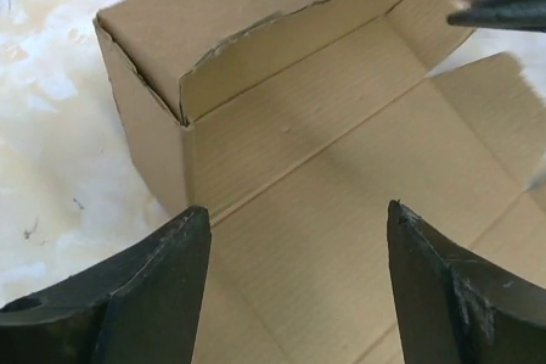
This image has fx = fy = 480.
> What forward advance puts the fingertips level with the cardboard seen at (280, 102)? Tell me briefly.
10.7cm along the approach axis.
